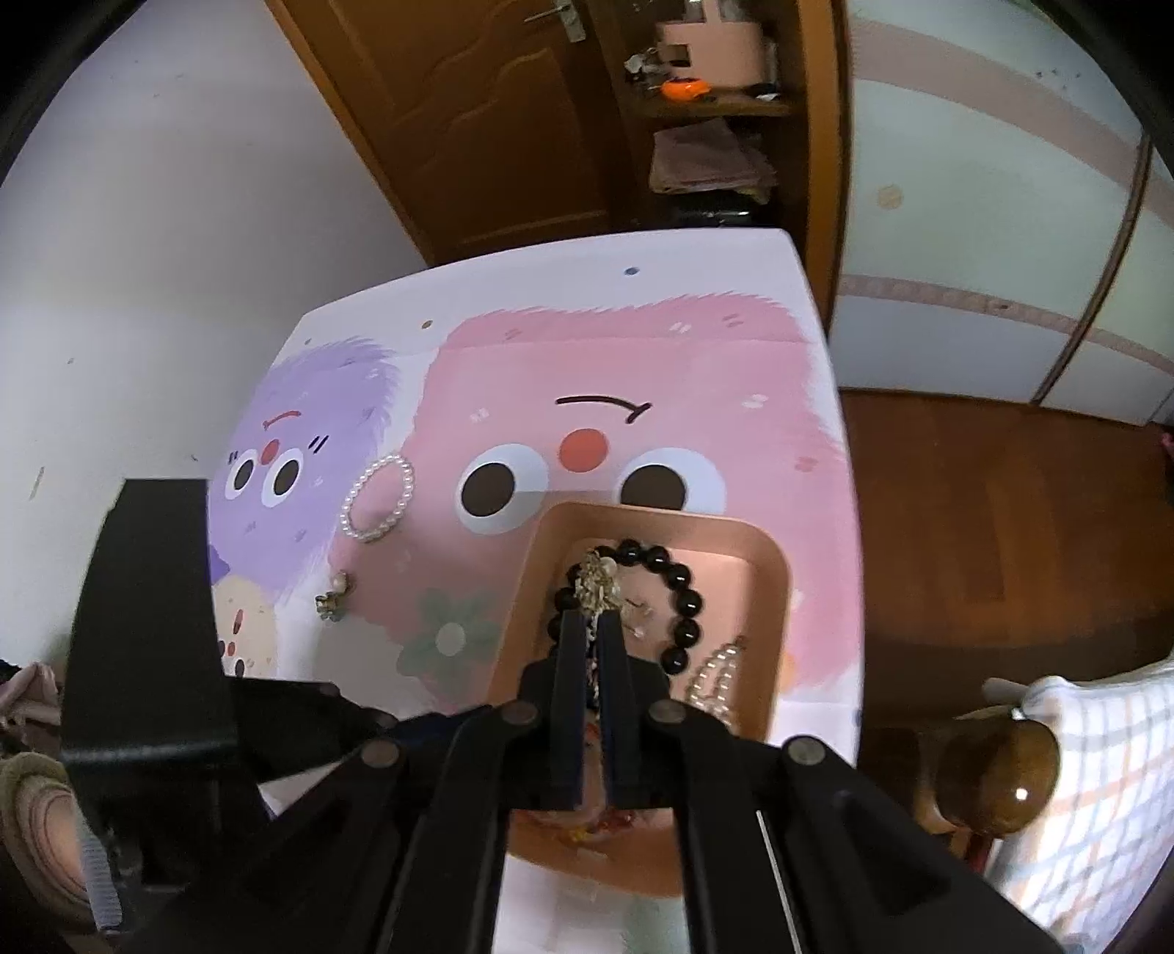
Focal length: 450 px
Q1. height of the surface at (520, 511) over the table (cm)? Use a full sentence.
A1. The surface at (520, 511) is 0.0 centimetres above the table.

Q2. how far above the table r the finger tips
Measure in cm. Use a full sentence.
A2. The tool tip's height over the table is 11.1 centimetres.

